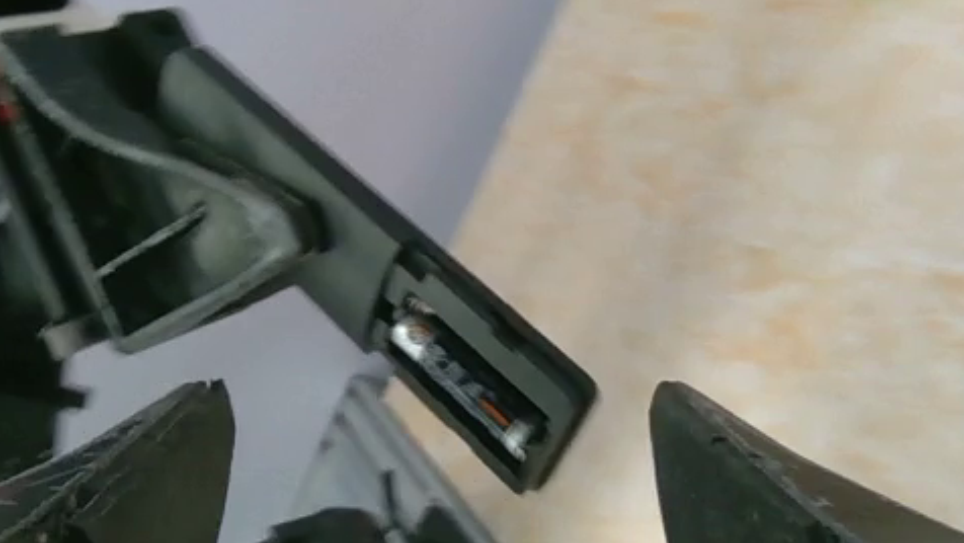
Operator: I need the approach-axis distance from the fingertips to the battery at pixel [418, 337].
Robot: Approx. 4.3 cm.
